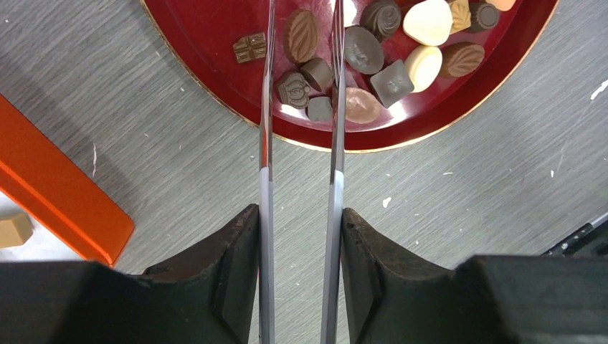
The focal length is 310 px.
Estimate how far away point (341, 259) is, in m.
0.12
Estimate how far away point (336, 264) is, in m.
0.13
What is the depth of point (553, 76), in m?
0.28
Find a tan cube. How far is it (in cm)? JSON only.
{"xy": [16, 225], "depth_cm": 21.1}
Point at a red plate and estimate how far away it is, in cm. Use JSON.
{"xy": [201, 25], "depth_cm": 20.5}
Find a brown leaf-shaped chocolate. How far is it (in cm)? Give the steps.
Position in the image: (300, 41)
Endpoints: (283, 35), (319, 37)
Apparent size = √((319 - 283)² + (37 - 35)²) = 36 px
Actual size ≈ 2.4 cm
Depth = focal length · actual size / apparent size = 310 · 2.4 / 36 = 20.7 cm
